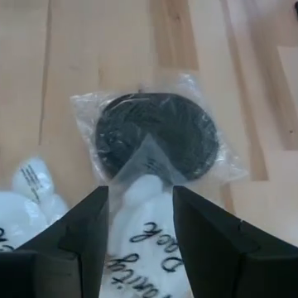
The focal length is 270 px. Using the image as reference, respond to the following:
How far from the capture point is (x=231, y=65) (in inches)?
10.13

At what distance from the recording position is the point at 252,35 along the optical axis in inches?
10.99

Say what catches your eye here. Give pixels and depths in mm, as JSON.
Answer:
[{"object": "black round disc", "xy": [156, 136], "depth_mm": 196}]

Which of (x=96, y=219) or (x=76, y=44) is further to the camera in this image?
(x=76, y=44)

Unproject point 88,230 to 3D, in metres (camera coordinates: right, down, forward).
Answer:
(-0.015, 0.020, 0.066)

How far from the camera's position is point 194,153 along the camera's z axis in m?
0.20

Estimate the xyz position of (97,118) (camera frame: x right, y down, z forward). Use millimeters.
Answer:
(-39, -23, 200)

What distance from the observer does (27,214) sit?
0.14 meters

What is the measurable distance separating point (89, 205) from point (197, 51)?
211 millimetres

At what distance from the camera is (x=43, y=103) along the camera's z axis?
0.19m

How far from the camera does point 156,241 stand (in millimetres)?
152

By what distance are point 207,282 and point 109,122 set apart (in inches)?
5.48

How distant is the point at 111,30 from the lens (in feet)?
0.77

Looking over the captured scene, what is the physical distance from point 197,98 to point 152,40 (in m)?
0.07

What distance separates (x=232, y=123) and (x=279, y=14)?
0.16 m

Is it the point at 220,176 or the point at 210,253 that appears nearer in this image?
the point at 210,253

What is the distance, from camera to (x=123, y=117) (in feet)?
0.65

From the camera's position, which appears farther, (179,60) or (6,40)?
(179,60)
